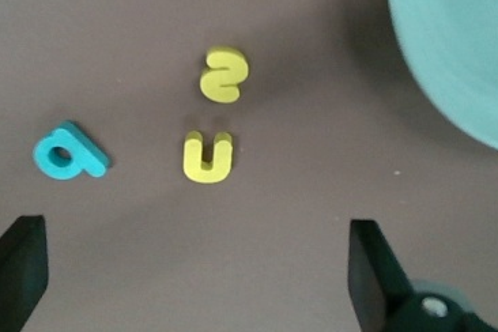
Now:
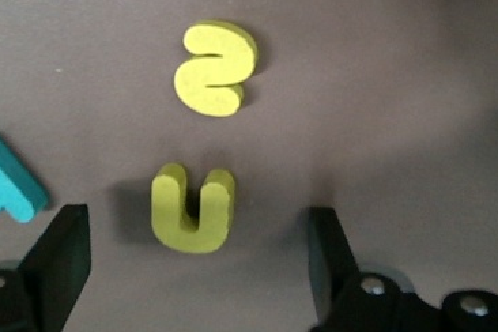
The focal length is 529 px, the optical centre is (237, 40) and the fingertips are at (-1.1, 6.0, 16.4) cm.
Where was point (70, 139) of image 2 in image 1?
[127, 122]
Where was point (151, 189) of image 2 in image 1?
[184, 148]
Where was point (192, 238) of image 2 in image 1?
[209, 174]
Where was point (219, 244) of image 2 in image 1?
[225, 175]
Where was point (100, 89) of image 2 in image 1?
[147, 89]
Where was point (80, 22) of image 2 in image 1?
[134, 50]
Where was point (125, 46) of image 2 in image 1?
[164, 63]
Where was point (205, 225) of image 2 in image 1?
[217, 166]
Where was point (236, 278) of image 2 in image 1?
[234, 194]
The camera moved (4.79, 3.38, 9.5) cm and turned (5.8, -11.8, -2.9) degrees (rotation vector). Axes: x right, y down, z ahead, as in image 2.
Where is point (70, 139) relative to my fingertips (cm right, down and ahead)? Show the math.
Same point in image 1: (127, 122)
Lens distortion: small
With the camera's turn undone = (127, 122) rotated by (-5.8, 11.8, 2.9) degrees = (231, 173)
Disparity in x = 231 - 70 = 161 px
Pixels from centre = 231 - 237 = -6 px
Depth = (focal length * move right - pixels from centre * move ahead) / disparity = (529 * 4.79 - (-6) * 9.5) / 161 = (2533.91 - (-57)) / 161 = 2590.91 / 161 = 16.1 cm
Right of the camera = (x - centre x) * depth / focal length = (70 - 237) * 16.1 / 529 = -5.1 cm
Down from the camera = (y - centre y) * depth / focal length = (139 - 40) * 16.1 / 529 = 3.0 cm
Offset = (right, down, depth) - fingertips = (-5.1, 3.0, 16.1) - (-1.1, 6.0, 16.4) = (-4.0, -3.0, -0.3) cm
If I closed now, would that point be between the fingertips? no
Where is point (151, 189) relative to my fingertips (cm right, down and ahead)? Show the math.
Same point in image 1: (184, 148)
Lens distortion: small
With the camera's turn undone = (184, 148) rotated by (-5.8, 11.8, 2.9) degrees = (286, 205)
Disparity in x = 286 - 151 = 135 px
Pixels from centre = 286 - 237 = 49 px
Depth = (focal length * move right - pixels from centre * move ahead) / disparity = (529 * 4.79 - 49 * 9.5) / 135 = (2533.91 - 465.5) / 135 = 2068.41 / 135 = 15.3 cm
Right of the camera = (x - centre x) * depth / focal length = (151 - 237) * 15.3 / 529 = -2.5 cm
Down from the camera = (y - centre y) * depth / focal length = (189 - 40) * 15.3 / 529 = 4.3 cm
Offset = (right, down, depth) - fingertips = (-2.5, 4.3, 15.3) - (-1.1, 6.0, 16.4) = (-1.4, -1.7, -1.1) cm
If I closed now, would that point be between the fingertips? maybe
